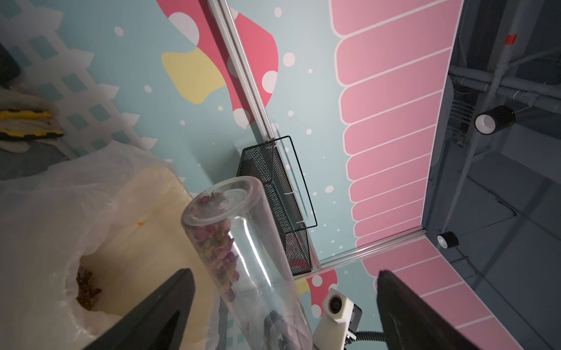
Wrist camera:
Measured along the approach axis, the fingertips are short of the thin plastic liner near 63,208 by 2.5 in.
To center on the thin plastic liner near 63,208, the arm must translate left.
